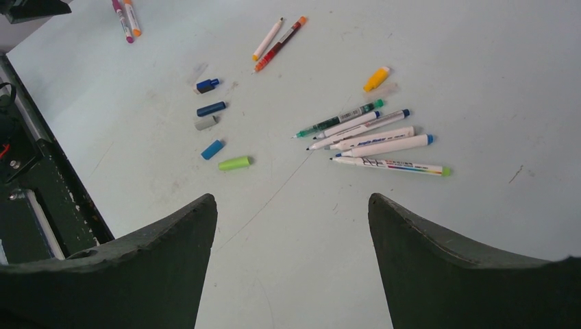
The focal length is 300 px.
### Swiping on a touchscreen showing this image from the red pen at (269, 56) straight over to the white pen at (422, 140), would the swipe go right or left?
right

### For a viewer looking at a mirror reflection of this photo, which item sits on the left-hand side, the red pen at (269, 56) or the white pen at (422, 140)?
the white pen

